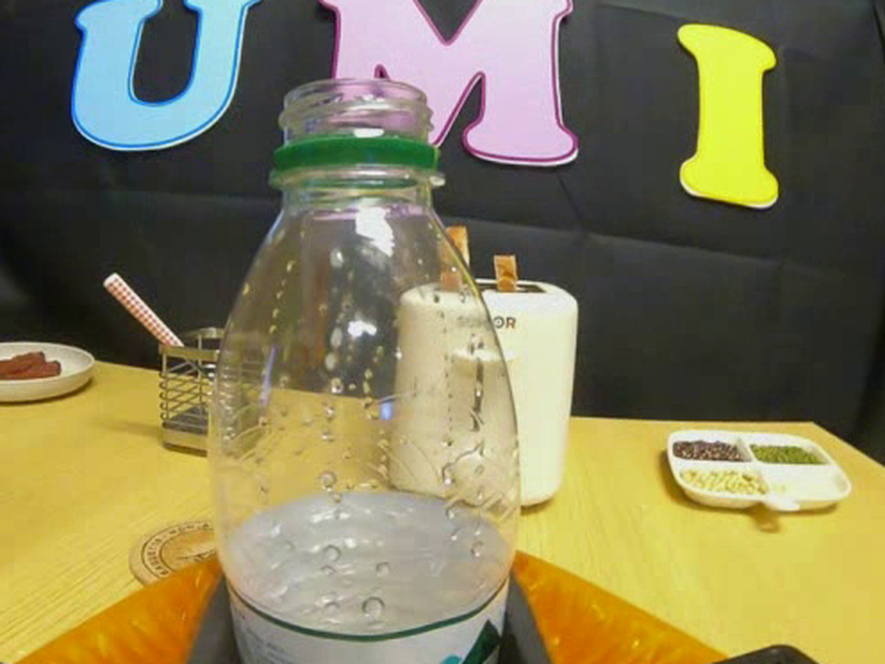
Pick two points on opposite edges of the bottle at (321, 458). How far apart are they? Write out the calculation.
Actual span ≈ 5.4 cm
Edge pixels: (212, 466), (514, 444)
Span in pixels = √((514 - 212)² + (466 - 444)²) = 303 px
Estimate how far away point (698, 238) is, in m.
0.645
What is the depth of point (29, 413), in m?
0.500
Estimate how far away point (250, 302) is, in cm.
10.0
